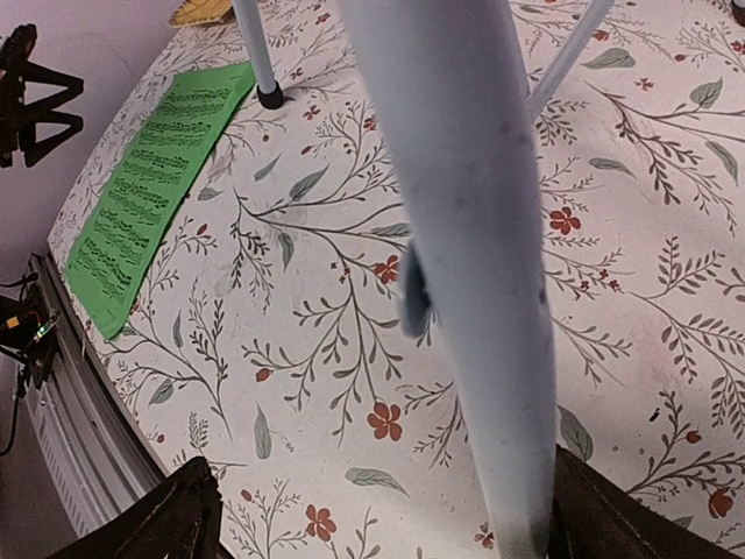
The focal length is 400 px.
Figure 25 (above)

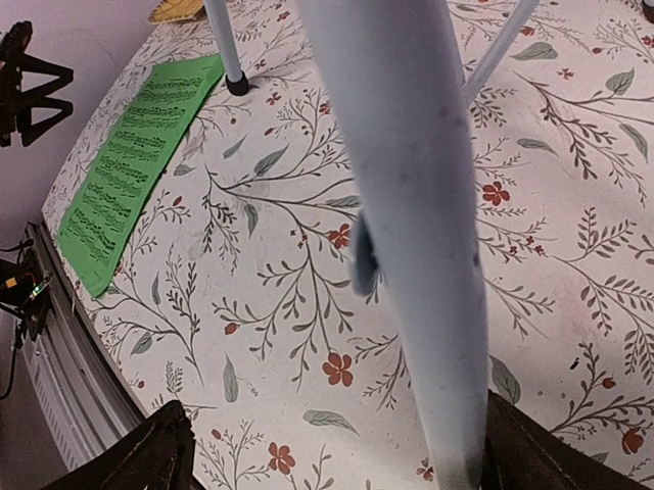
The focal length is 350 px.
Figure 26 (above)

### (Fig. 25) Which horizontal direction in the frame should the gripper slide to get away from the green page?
Right

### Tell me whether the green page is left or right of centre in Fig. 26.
Left

